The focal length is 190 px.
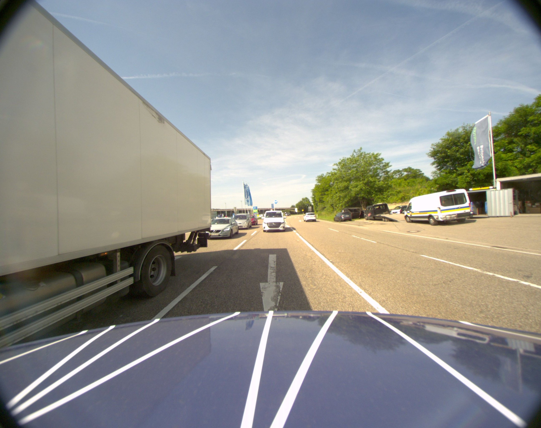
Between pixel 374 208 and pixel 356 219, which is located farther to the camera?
pixel 356 219

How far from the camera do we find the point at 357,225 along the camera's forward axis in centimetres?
2159

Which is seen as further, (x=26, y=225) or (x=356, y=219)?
(x=356, y=219)

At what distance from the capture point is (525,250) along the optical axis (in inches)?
289

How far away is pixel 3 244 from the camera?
159 cm

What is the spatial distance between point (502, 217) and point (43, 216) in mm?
22243

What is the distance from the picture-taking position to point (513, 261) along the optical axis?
246 inches

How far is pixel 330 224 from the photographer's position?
82.8 feet

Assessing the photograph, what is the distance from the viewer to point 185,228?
490 centimetres

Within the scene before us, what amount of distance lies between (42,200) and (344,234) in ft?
47.7

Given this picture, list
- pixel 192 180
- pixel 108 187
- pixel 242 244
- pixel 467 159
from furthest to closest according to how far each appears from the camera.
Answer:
pixel 467 159 > pixel 242 244 > pixel 192 180 > pixel 108 187

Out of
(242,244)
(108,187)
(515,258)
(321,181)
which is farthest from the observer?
(321,181)

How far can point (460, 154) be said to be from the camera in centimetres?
2277

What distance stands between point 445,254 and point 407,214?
12714 mm

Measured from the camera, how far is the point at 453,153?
22561 mm

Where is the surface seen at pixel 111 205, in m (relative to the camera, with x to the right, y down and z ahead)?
(-2.24, -0.15, 2.67)

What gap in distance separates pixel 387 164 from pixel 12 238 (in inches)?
1557

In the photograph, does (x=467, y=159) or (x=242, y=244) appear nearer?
(x=242, y=244)

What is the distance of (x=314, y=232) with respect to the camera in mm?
16439

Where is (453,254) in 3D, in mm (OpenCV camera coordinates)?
(7021, 1463, 7320)

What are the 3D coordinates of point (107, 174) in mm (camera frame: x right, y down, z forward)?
(-2248, -572, 2602)

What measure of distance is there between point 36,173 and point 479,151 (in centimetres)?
2302

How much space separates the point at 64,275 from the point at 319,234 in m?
13.9
